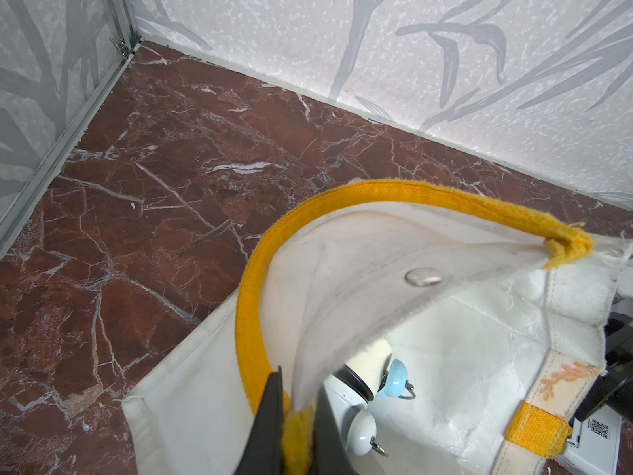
Between the alarm clock @ (370, 370) and the surface at (311, 46), the one closer to the camera is the alarm clock @ (370, 370).
The estimated depth of the surface at (106, 204) from the camera is three hundred fourteen millimetres.
Of the surface at (558, 193) and the surface at (458, 380), nearest the camera position is the surface at (458, 380).
Seen from the camera, the surface at (494, 177) lies further off than the surface at (182, 169) by about two hundred nine millimetres.
Along the camera's viewing axis, the surface at (511, 354) is two hundred sixty-eight millimetres out.
The distance from the alarm clock @ (370, 370) to the surface at (458, 380) is one hundred four millimetres.
